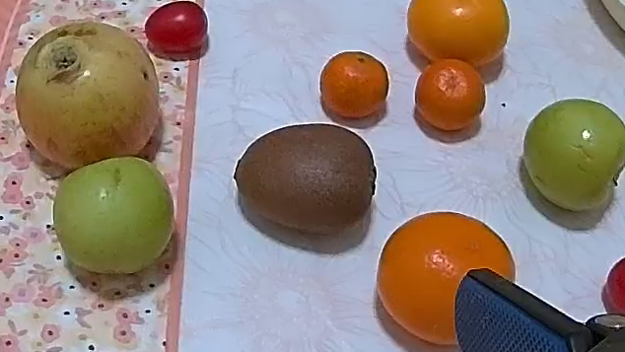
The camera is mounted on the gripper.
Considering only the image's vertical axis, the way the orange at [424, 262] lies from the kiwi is down.
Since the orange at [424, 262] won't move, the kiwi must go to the right in the image to meet it.
